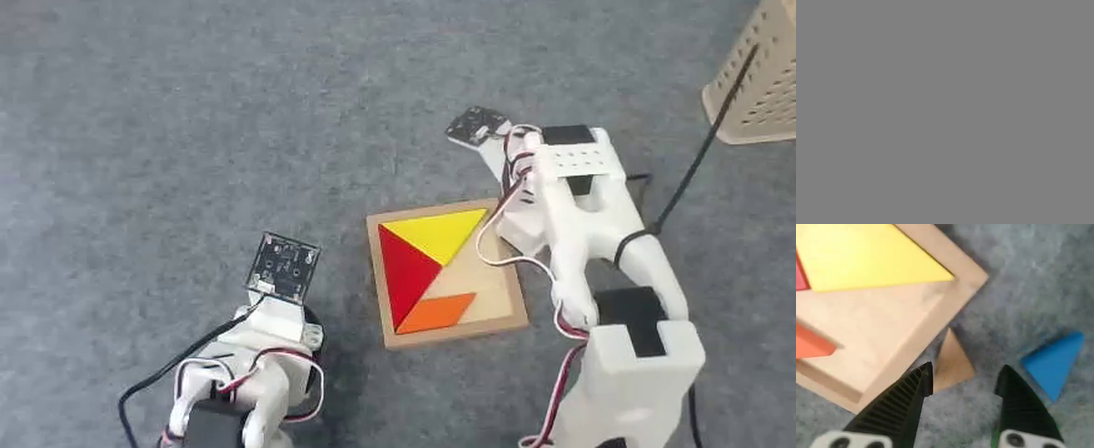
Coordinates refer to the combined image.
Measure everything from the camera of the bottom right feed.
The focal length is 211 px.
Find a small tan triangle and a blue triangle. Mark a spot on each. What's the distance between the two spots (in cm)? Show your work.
Small tan triangle: at (952, 361), depth: about 12.0 cm
Blue triangle: at (1054, 361), depth: about 11.8 cm
Difference in the image plane: about 5.7 cm
Depth difference = 12.0 - 11.8 = 0.2 cm
Distance = sqrt(difference in the image plane^2 + depth difference^2) = sqrt(5.7^2 + 0.2^2) = 5.7 cm
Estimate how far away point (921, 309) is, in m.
0.113
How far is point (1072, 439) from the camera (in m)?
0.157
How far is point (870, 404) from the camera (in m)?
0.091
